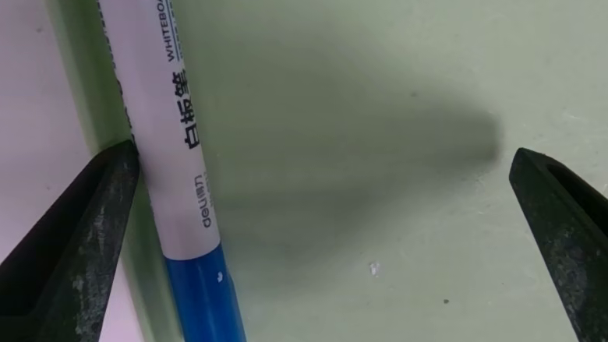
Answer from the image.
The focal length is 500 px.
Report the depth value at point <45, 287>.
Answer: Estimated at 7.6 cm.
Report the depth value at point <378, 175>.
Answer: Estimated at 13.9 cm.
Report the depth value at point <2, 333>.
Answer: Estimated at 6.7 cm.
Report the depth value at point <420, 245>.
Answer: Estimated at 14.7 cm.
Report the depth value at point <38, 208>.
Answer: Estimated at 13.9 cm.
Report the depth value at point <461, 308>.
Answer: Estimated at 15.4 cm.
